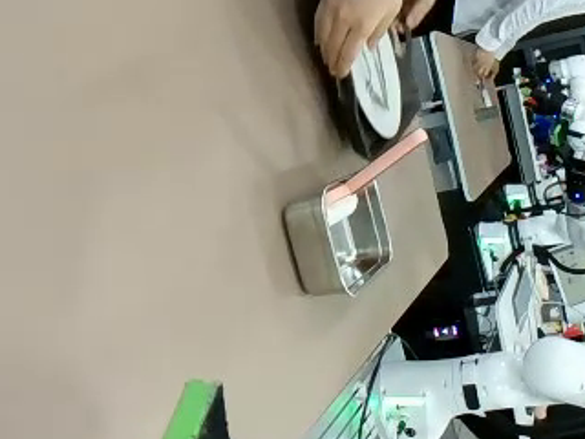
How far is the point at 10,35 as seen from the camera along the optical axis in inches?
16.85

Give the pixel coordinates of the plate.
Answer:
(373, 88)

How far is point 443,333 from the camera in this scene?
9.424ft

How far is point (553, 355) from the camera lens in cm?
105.0

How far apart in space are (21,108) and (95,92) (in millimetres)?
82

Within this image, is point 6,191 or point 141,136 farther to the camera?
point 141,136

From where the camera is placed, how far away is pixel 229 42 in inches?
27.44

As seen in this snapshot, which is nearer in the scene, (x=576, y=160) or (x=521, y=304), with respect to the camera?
(x=576, y=160)

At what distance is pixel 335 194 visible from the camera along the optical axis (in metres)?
0.733

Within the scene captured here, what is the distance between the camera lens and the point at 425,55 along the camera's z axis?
2.296 m

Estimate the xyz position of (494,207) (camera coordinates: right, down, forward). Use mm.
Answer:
(799, -47, 2552)

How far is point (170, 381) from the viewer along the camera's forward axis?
521mm

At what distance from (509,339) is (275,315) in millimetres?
1901

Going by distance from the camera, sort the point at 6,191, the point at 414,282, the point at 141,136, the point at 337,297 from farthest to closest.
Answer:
1. the point at 414,282
2. the point at 337,297
3. the point at 141,136
4. the point at 6,191

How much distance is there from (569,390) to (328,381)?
1.679 feet

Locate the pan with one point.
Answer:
(339,242)

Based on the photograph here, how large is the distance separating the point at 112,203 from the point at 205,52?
8.81 inches

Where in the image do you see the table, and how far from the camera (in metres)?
[39, 127], 0.444 metres

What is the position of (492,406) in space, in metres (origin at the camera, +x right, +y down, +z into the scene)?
(0.360, 0.347, 1.146)

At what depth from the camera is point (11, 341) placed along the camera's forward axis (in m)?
0.392
